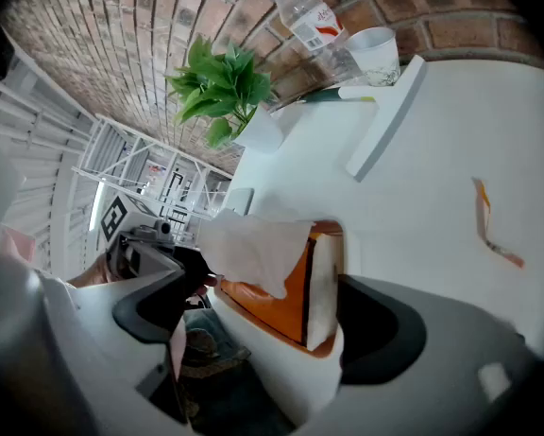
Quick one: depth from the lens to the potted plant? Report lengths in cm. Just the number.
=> 16.2
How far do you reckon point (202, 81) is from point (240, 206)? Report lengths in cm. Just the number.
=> 27.8
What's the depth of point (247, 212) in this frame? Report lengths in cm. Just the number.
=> 33.0
